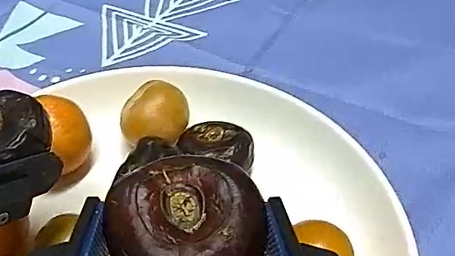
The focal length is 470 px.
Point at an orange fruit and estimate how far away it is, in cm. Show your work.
Location: (70, 127)
Edges: (58, 96), (78, 167)
Size in the image = √((78 - 58)² + (167 - 96)²) = 74 px
Physical size ≈ 4.0 cm
Distance from the camera = focal length × physical size / size in the image = 470 × 4.0 / 74 = 25.4 cm
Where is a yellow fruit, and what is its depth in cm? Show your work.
Location: (154, 110)
Edges: (121, 112), (188, 111)
Size in the image = √((188 - 121)² + (112 - 111)²) = 67 px
Physical size ≈ 3.7 cm
Distance from the camera = focal length × physical size / size in the image = 470 × 3.7 / 67 = 26.0 cm
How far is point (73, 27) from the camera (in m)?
0.393
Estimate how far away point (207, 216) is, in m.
0.109
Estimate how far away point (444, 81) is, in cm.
30.2
